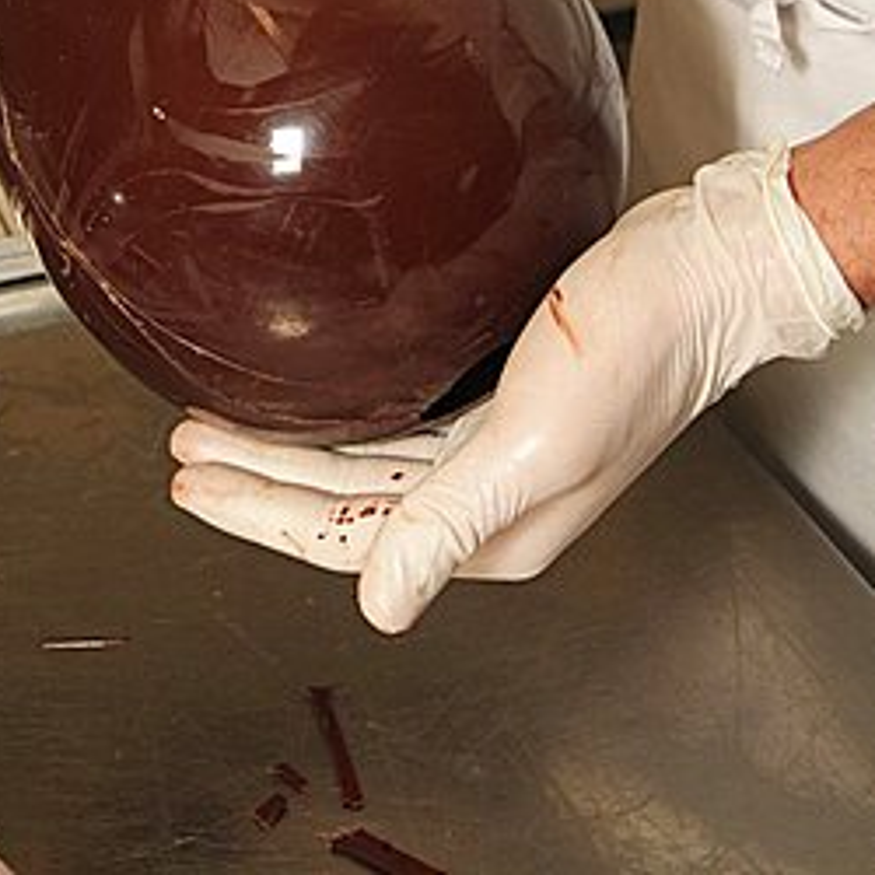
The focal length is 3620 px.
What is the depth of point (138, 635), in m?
1.268
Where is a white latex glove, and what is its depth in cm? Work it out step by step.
Location: (551, 400)
Opposite edges: (292, 554), (817, 239)
Size in pixels = sqrt((817 - 292)^2 + (554 - 239)^2) = 612 px
Real size: about 19.8 cm
Distance from the camera = focal length * real size / size in pixels = 3620 * 19.8 / 612 = 117.1 cm
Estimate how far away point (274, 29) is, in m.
1.103
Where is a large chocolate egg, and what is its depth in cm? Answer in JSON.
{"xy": [274, 82], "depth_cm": 110.1}
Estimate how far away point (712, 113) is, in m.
1.428
